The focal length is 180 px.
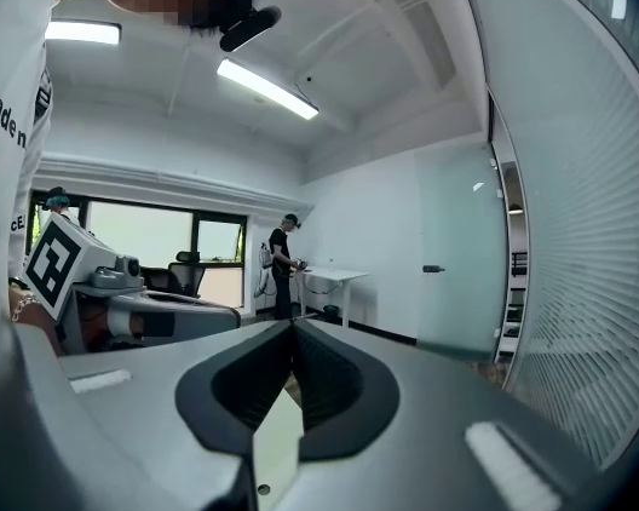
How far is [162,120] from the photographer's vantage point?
1.467 metres

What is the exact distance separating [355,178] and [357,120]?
39.45 inches

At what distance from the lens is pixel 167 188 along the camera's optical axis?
5.540 ft

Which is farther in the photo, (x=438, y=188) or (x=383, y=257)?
(x=383, y=257)

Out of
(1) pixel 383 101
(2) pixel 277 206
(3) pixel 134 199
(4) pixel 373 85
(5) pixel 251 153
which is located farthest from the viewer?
(2) pixel 277 206

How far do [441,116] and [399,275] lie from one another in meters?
1.980

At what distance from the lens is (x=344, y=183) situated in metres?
2.660

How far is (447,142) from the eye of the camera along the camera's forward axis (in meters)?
1.628

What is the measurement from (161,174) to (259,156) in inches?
63.51

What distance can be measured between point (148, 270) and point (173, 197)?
5.778 ft

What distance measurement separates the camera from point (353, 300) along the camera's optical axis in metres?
2.572

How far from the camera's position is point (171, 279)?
772mm

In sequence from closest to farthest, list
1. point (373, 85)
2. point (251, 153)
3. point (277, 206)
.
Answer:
point (373, 85) < point (251, 153) < point (277, 206)

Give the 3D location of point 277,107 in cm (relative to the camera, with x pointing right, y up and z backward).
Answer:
(-53.7, 205.2, -200.8)

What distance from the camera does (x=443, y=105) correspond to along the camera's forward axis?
62.94 inches

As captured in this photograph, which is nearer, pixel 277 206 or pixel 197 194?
pixel 197 194

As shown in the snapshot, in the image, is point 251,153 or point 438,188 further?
point 251,153

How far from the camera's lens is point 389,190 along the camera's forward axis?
218.4cm

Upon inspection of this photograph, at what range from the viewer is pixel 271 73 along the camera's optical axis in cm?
134.6

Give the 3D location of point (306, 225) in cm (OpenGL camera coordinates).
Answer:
(-22.3, 52.6, -321.3)

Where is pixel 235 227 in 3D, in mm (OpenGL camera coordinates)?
(-1418, 464, -2857)

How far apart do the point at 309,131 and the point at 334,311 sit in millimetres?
2919

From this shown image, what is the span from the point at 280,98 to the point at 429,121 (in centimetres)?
179.1
